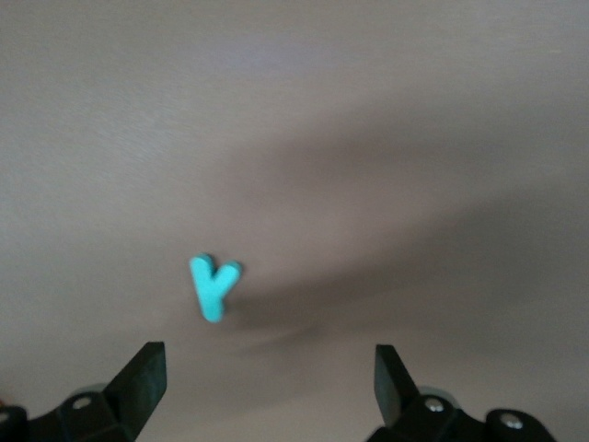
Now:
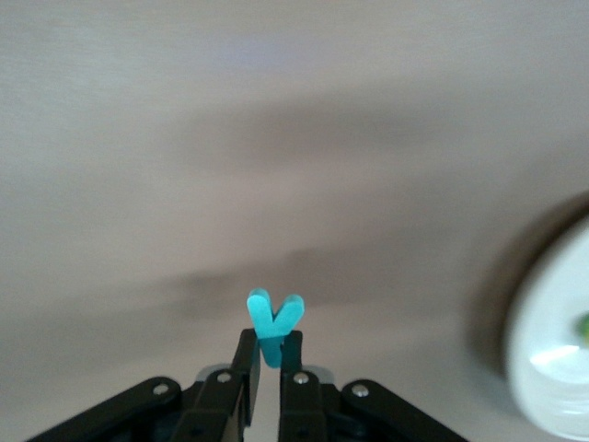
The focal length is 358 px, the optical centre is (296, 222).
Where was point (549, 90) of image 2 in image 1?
out of view
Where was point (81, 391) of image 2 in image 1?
[213, 402]
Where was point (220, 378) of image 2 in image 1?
on the gripper
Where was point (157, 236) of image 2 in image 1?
[284, 217]
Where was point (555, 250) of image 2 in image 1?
out of view
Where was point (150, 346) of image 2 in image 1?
[282, 347]
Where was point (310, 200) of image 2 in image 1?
[452, 156]
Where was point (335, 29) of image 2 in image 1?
out of view
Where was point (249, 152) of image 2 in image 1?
[378, 108]
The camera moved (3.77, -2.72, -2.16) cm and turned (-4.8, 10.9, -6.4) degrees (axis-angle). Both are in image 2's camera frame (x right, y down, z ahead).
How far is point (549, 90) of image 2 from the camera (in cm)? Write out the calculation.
Match in image 1: out of view, so can't triangulate
Depth ≈ 19.7 cm
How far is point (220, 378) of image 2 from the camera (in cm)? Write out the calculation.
Match in image 1: it moves with the camera, so can't triangulate
Depth ≈ 11.7 cm
